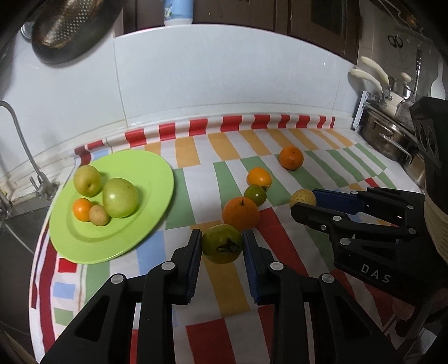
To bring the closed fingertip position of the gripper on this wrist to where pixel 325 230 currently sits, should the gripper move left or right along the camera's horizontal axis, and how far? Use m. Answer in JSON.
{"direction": "right", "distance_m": 0.078}

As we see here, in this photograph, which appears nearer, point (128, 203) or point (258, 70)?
point (128, 203)

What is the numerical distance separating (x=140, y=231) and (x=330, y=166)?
1.137 feet

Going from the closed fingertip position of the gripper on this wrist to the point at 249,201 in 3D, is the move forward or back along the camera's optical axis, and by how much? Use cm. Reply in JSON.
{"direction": "forward", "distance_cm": 5.2}

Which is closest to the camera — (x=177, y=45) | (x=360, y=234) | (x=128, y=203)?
(x=360, y=234)

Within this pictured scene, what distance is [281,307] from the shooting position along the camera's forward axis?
5.1 cm

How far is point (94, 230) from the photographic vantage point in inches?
7.01

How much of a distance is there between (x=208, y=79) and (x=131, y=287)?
0.364m

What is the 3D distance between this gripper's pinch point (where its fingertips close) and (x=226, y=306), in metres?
0.072

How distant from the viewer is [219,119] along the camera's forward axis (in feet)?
1.130

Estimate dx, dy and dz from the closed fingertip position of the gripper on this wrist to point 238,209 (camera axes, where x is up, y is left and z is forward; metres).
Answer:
(0.015, -0.018, 0.046)

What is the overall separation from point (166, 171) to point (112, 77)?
234 millimetres

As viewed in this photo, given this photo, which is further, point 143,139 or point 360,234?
point 143,139

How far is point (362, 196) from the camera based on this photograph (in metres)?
0.124

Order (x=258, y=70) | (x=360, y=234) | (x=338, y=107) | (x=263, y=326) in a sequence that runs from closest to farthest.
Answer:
1. (x=360, y=234)
2. (x=263, y=326)
3. (x=258, y=70)
4. (x=338, y=107)

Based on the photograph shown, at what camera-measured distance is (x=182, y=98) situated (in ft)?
1.034

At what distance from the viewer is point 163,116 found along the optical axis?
328 mm

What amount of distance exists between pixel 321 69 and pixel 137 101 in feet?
1.554

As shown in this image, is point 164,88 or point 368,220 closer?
point 368,220

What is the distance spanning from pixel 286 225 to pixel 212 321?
139mm

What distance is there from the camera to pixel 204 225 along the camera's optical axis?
0.654 ft

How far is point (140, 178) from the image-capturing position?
0.811 feet

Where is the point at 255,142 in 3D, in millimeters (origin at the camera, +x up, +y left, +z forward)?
(100, -71, 345)

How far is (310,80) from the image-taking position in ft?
1.140

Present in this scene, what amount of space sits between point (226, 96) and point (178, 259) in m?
0.353

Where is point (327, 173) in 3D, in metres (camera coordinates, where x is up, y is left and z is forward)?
(0.032, -0.199, 0.280)

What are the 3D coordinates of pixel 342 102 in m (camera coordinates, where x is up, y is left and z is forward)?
(0.294, -0.403, 0.417)
